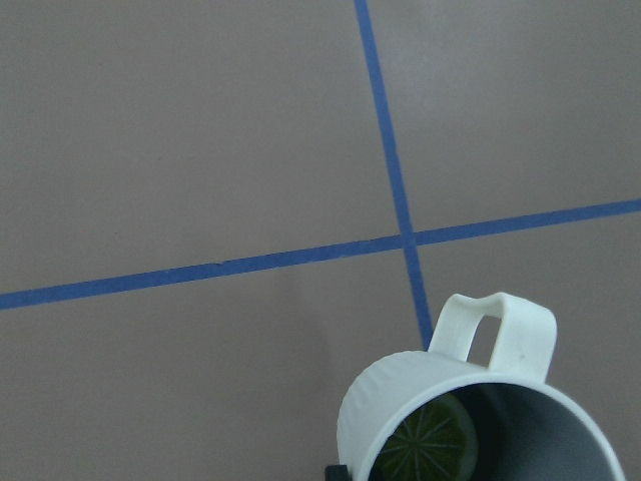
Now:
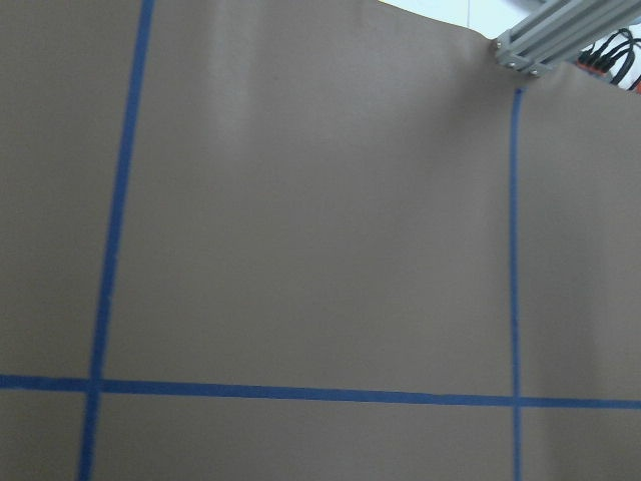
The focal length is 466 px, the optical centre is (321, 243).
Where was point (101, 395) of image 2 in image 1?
[417, 247]
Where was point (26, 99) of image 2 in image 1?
out of view
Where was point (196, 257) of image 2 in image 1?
[455, 94]
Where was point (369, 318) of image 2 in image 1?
out of view
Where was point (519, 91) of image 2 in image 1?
out of view
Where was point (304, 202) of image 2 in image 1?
[537, 18]
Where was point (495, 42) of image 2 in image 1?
out of view
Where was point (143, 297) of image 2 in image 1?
[421, 144]
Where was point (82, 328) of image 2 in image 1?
[377, 186]
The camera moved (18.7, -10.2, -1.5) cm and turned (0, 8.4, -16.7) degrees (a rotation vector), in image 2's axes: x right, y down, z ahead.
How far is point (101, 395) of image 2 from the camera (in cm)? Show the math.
Match in image 1: (417, 247)
Lens distortion: small
Corrected for the turn = (417, 247) rotated by (0, -8.4, 16.7) degrees = (343, 264)
Parallax in x = 343 - 101 = 242 px
Pixels from centre = 343 - 321 = 22 px
Depth = (focal length * move right - pixels from centre * move ahead) / parallax = (466 * 18.7 - 22 * (-1.5)) / 242 = (8714.2 - (-33)) / 242 = 8747.2 / 242 = 36.1 cm
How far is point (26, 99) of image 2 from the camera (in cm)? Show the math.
Match in image 1: out of view, so can't triangulate
Depth by eye ≈ 36.8 cm
